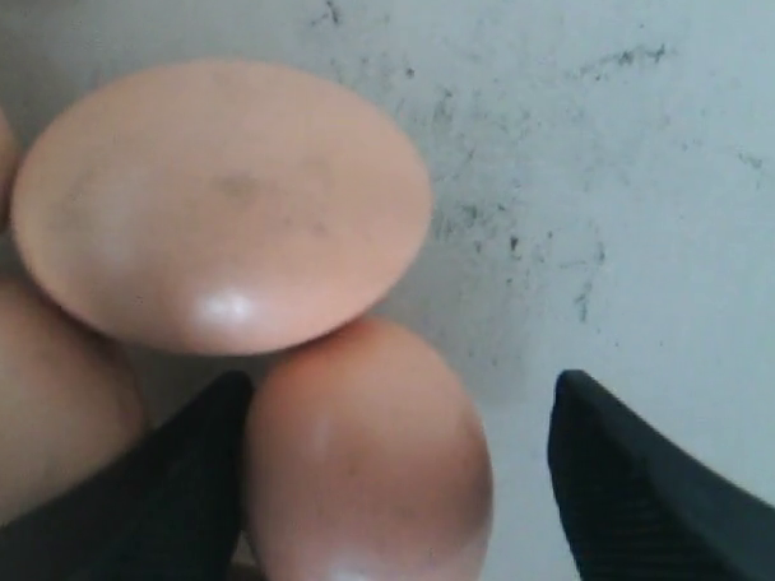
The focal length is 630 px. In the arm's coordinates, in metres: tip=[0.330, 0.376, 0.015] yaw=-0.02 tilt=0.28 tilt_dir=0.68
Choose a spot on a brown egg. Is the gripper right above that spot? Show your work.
Brown egg: pixel (371, 459)
Where the gripper would land: (403, 415)
Gap right in the image: about -0.012 m
Gap up in the image: about 0.009 m, ignoring height (the point only appears below the landing spot because of the viewpoint)
Image right, in the arm's axes = (cos(yaw), sin(yaw)) = (cos(-0.02), sin(-0.02)) = (1.000, -0.020)
Image up, in the arm's axes = (-sin(yaw), cos(yaw)) = (0.020, 1.000)
Move = gap right * image right + gap up * image up = -0.012 * (1.000, -0.020) + 0.009 * (0.020, 1.000) = (-0.012, 0.009) m
New position = tip + move = (0.330, 0.376) + (-0.012, 0.009) = (0.318, 0.385) m
Length of the move = sqrt((-0.012)^2 + 0.009^2) = 0.015 m
Lined up (within 0.02 m)? 0.015 < 0.02, so yes
